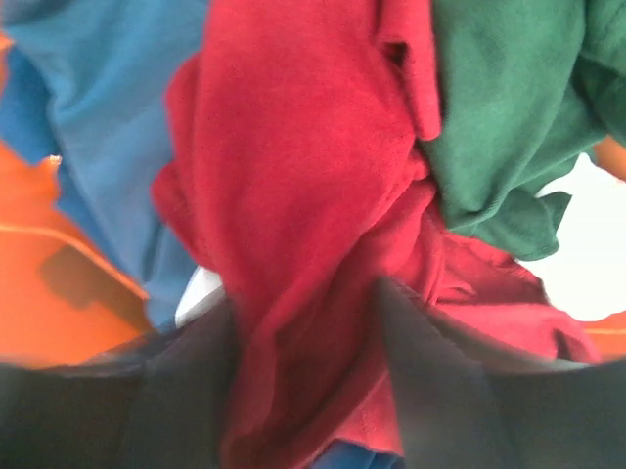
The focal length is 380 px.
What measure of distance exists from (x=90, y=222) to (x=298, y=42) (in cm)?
15.7

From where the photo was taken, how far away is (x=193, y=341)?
0.087m

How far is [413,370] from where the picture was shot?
0.097 metres

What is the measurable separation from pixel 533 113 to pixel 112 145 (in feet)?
0.647

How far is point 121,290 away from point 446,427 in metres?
0.209

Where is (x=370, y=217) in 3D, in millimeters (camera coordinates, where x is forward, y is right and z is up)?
(122, 18, 7)

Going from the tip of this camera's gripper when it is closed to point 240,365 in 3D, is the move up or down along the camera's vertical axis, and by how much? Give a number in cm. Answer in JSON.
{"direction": "down", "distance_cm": 2.3}

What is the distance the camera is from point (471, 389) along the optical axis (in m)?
0.061

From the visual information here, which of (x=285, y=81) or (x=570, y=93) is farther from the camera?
(x=570, y=93)

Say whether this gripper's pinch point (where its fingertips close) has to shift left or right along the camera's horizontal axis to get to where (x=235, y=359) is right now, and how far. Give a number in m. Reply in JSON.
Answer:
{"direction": "left", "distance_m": 0.024}

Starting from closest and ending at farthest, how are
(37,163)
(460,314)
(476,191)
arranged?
(476,191) < (460,314) < (37,163)

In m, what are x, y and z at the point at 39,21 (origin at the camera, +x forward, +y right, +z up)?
(0.178, -0.128, 0.101)

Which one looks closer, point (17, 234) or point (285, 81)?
point (285, 81)

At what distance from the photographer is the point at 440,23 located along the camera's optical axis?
0.121 m

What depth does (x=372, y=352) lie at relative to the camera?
13.1 cm

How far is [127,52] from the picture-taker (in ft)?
0.628

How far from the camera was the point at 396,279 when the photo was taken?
0.143 m

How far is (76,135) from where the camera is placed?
0.202 metres

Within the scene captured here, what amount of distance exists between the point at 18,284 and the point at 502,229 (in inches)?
8.88

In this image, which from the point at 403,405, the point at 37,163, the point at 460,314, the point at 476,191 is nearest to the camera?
the point at 403,405

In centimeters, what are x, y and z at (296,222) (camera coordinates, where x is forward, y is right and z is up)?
(12.0, -0.5, 0.5)

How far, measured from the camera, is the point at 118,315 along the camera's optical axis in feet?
0.705

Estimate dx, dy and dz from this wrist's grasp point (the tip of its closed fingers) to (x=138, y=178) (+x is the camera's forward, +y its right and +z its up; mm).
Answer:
(50, -91, 49)

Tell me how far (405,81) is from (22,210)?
20.6cm

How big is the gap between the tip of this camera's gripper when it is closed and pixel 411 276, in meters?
0.040

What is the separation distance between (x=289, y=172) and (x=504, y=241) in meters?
0.107

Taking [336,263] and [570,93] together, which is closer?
[336,263]
